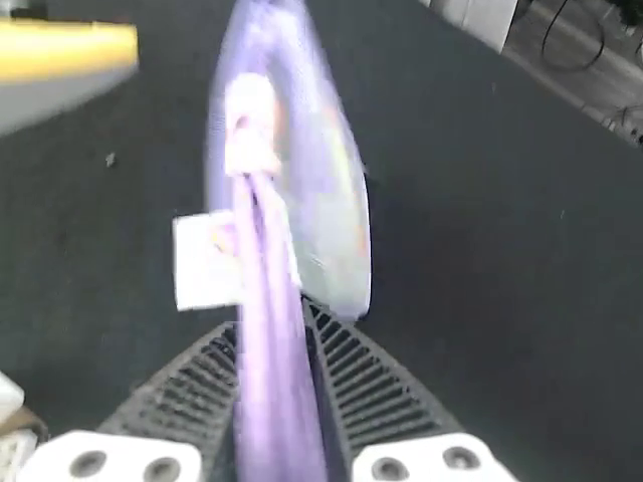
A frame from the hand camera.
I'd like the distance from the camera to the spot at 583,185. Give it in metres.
Estimated at 0.389 m.
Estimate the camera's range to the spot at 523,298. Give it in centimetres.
The camera is 35.8 cm from the spot at 523,298.
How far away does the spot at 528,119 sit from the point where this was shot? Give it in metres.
Estimated at 0.403 m.
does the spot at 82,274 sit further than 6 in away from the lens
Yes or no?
yes
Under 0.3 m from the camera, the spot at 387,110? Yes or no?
no
